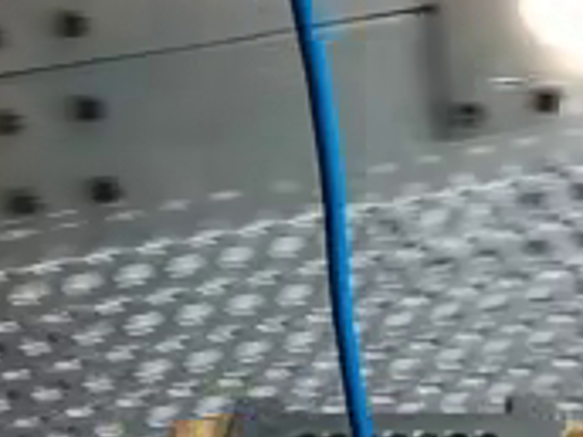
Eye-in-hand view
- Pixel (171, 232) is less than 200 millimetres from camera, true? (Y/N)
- N
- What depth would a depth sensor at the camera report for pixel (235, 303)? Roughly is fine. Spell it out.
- four hundred eight millimetres
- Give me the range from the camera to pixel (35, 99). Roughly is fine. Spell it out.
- three hundred eighty-nine millimetres
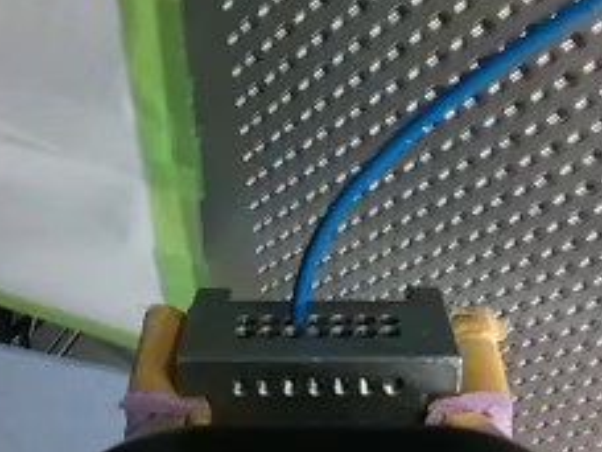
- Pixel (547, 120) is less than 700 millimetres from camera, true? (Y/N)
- Y
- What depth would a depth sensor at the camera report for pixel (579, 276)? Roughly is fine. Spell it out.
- four hundred thirty-nine millimetres
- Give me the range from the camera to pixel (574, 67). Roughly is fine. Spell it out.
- three hundred fifty-eight millimetres
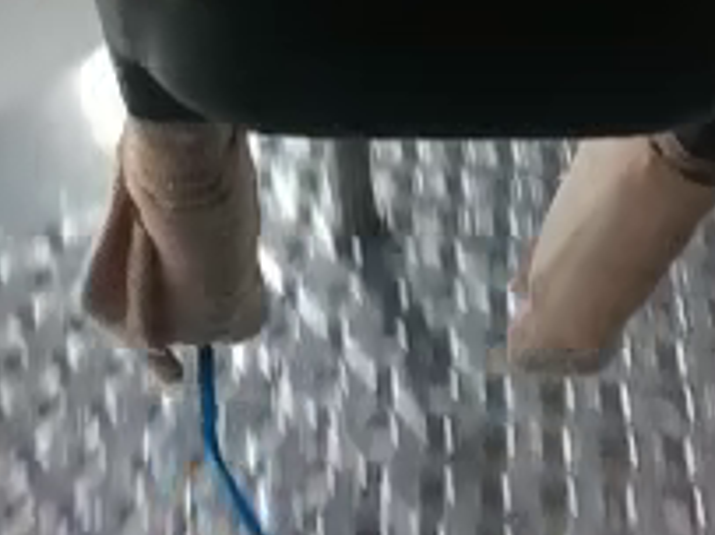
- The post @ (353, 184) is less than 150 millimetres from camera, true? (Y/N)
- N
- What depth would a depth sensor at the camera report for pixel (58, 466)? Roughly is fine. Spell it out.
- two hundred sixty-four millimetres
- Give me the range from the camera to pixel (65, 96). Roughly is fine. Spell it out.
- three hundred forty-two millimetres
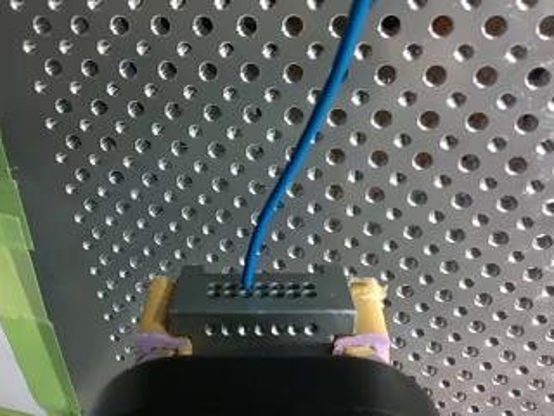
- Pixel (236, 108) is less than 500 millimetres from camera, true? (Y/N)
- Y
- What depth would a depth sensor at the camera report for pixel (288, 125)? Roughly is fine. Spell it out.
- two hundred forty-nine millimetres
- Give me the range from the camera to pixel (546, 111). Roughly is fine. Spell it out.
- two hundred twenty-five millimetres
